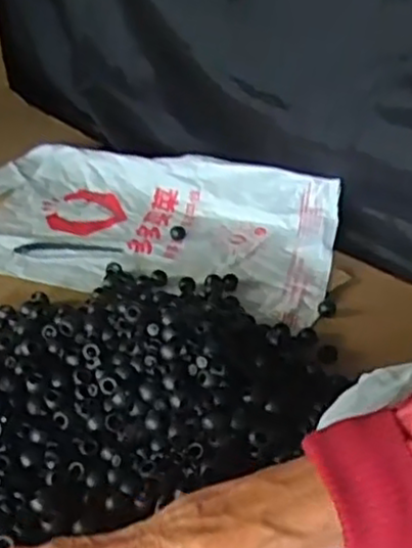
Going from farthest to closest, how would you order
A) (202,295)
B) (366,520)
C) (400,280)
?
(400,280) → (202,295) → (366,520)

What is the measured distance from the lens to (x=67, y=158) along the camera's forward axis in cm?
83.9

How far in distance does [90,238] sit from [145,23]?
27.8 cm

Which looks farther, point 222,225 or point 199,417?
point 222,225

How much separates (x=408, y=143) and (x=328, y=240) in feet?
0.389

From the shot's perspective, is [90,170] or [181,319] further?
[90,170]

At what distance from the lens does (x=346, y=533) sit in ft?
0.966

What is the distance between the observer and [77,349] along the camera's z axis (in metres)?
0.509

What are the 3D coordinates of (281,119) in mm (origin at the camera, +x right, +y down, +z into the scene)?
(75, -153, 760)

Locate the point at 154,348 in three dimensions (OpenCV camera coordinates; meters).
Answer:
(-0.036, 0.052, 0.506)

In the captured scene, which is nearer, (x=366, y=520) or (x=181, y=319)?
(x=366, y=520)

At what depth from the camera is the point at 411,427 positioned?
312 mm

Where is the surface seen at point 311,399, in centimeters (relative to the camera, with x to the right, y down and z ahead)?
(7.5, 8.9, 51.6)

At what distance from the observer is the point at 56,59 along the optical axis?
0.969 metres

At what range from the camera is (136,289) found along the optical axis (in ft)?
2.090

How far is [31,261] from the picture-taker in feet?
2.223

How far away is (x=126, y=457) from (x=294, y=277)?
302mm

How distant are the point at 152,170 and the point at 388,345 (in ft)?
1.069

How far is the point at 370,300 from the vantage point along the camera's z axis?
68.8cm

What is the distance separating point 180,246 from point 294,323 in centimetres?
15.3

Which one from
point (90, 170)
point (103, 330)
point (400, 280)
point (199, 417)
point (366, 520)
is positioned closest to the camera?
point (366, 520)

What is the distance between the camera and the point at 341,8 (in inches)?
27.12

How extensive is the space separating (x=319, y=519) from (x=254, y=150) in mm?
567
